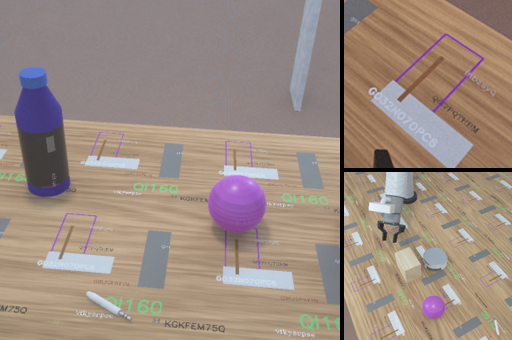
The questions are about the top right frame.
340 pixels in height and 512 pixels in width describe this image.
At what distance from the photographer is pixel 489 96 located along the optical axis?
0.244 m

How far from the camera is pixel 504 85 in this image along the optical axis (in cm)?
25.1

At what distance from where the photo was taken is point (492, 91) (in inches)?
9.73

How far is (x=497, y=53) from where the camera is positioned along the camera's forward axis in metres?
0.265

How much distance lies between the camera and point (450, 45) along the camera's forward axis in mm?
263

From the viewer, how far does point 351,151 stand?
0.678ft

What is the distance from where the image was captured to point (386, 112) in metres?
0.225

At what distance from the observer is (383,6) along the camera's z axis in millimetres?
274
